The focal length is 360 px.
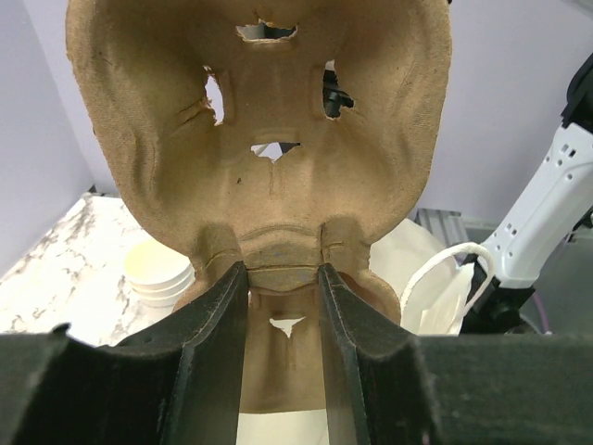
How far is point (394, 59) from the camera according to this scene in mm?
106

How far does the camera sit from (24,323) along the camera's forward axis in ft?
1.81

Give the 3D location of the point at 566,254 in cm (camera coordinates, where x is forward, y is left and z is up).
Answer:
(70.5, -52.6, -5.4)

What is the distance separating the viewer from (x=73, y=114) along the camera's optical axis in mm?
734

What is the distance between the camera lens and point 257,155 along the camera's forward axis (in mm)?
146

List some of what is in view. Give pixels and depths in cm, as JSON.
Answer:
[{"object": "pulp carrier", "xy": [259, 140], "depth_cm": 14.3}]

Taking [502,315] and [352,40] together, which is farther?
[502,315]

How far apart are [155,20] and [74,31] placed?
2.2 cm

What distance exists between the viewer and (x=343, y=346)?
0.07m

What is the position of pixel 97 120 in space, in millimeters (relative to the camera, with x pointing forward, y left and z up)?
(105, 59, 31)

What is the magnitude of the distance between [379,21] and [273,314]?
0.12 m

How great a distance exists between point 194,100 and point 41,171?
71.9 centimetres

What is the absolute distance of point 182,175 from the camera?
13.1cm

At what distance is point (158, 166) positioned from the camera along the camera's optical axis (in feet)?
0.38

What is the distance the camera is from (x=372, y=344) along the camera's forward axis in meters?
0.07

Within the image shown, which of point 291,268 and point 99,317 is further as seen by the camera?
point 99,317

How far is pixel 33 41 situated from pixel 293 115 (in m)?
0.73

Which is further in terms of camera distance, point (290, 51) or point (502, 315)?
point (502, 315)
